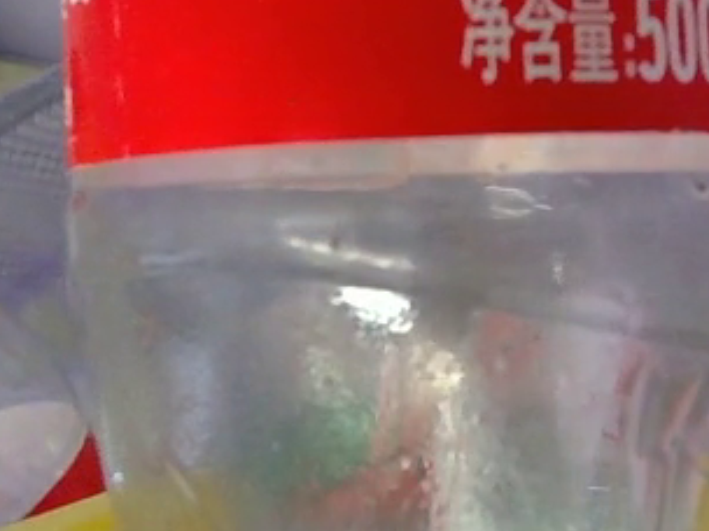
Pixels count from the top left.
<question>Estimate how far from the lens the spot at (504, 439) is. Answer in centimetres. Roughly is fine. Use a full sentence.</question>
<answer>The distance from the camera to the spot at (504, 439) is 6 centimeters.</answer>
<question>Does the spot at (595, 494) fall at a range of less than 4 centimeters from the camera?</question>
<answer>No.</answer>
<question>Estimate how far from the lens the spot at (703, 201) is. Answer in centimetres. Roughly is fine. Use a full sentence.</question>
<answer>The distance between the camera and the spot at (703, 201) comes out to 6 centimeters.</answer>
<question>Looking at this photo, what's the depth of the spot at (670, 501)? Answer in centimetres. Roughly is fine. Use a full sentence.</question>
<answer>The range from the camera to the spot at (670, 501) is 7 centimeters.</answer>
